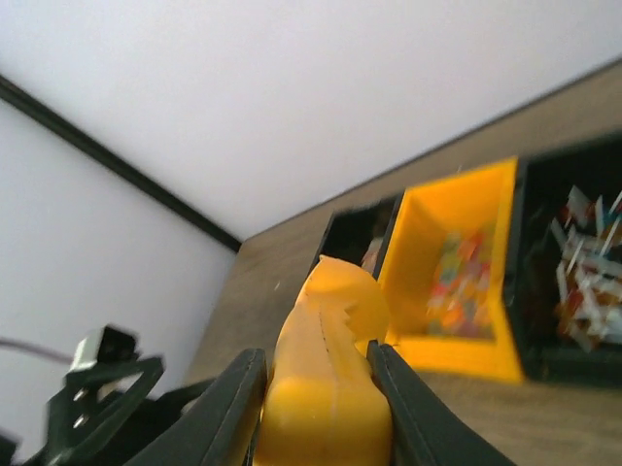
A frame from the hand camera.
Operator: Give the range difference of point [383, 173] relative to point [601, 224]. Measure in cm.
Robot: Approximately 36.0 centimetres.
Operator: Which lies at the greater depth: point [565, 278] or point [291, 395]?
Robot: Point [565, 278].
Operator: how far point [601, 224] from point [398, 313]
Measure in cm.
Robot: Approximately 18.3 centimetres.
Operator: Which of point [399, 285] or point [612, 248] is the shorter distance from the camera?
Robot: Point [612, 248].
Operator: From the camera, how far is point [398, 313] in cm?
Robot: Approximately 36.5 centimetres.
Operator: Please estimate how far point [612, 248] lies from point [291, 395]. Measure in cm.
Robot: Approximately 32.1 centimetres.
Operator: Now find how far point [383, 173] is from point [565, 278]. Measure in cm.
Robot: Approximately 39.7 centimetres.
